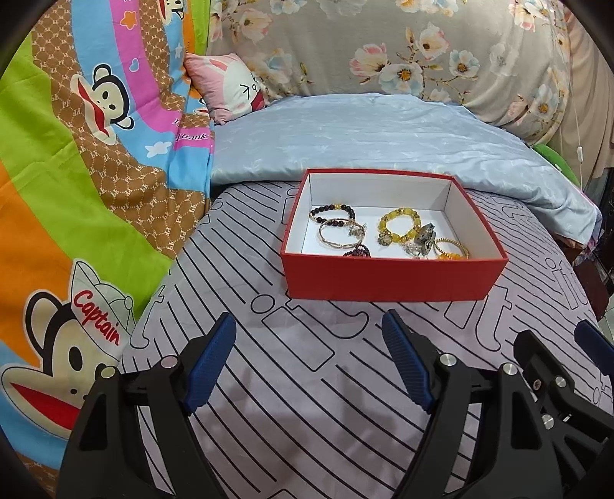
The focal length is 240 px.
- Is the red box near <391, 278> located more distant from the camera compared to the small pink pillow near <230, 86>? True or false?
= false
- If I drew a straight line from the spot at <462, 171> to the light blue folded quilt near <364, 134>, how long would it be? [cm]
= 26.4
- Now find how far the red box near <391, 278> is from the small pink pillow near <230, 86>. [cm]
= 92.9
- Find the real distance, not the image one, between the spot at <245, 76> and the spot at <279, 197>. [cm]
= 79.2
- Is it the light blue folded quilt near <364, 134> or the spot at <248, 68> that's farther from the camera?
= spot at <248, 68>
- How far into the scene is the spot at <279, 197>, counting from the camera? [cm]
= 40.4
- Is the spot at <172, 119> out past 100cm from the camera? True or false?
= false
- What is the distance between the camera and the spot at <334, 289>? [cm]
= 23.0
